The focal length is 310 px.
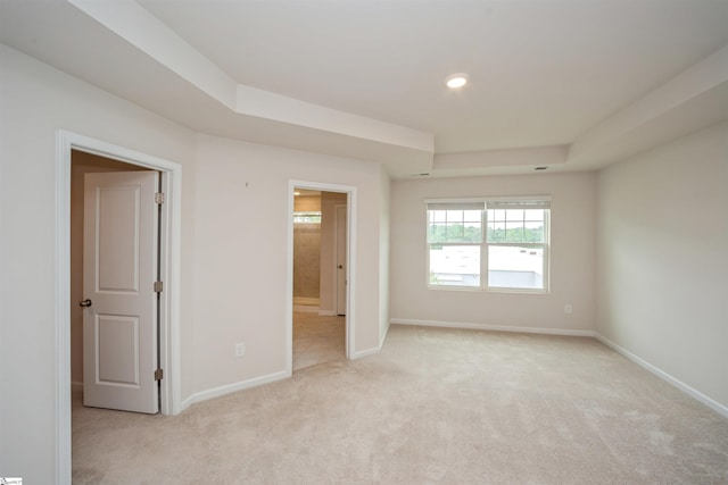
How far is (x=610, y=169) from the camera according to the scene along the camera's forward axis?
13.9 feet

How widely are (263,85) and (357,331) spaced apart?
2847 mm

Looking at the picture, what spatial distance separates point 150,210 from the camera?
251 cm

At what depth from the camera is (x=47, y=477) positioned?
5.32ft

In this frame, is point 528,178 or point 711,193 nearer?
point 711,193

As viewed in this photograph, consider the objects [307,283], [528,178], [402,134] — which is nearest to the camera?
[402,134]

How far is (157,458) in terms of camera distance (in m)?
2.06

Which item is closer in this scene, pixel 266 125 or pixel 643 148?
pixel 266 125

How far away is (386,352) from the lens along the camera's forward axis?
13.1 feet

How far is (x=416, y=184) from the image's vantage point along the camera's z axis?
521cm

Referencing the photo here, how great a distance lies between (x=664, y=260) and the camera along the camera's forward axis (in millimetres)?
3289

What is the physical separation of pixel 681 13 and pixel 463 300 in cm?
410

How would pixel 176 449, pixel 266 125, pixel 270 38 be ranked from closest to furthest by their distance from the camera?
pixel 270 38 → pixel 176 449 → pixel 266 125

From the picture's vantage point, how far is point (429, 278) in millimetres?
5238

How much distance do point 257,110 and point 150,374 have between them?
2.33 meters

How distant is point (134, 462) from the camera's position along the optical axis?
6.61 ft

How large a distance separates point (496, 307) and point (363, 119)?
3673 mm

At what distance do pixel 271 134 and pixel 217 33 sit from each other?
1098 mm

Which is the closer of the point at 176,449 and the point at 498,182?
the point at 176,449

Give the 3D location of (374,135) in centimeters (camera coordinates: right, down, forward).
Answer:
(11, -107, 307)

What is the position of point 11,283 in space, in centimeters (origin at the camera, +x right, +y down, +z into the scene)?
(-170, 20, 149)

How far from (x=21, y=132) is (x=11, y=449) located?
1533mm

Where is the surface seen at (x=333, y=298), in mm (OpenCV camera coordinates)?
(-591, 1092, 6047)
